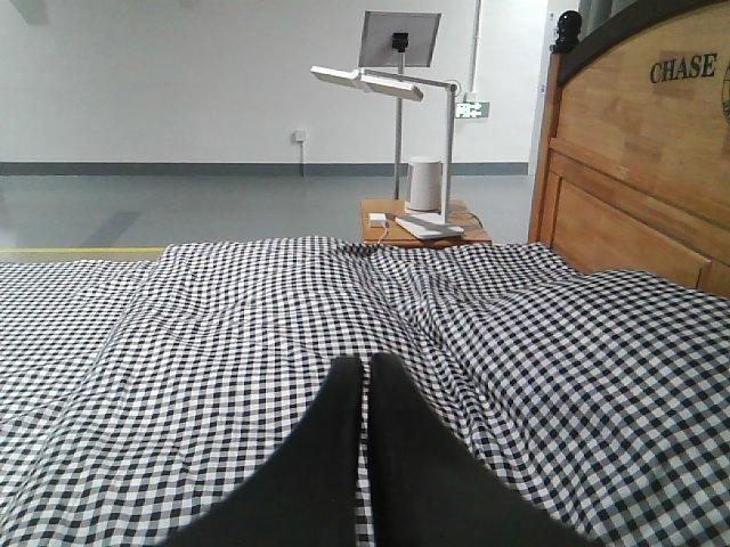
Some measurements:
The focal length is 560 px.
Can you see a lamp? yes
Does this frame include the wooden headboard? yes
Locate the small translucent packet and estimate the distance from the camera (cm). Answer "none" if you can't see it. none
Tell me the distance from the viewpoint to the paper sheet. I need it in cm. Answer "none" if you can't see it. none
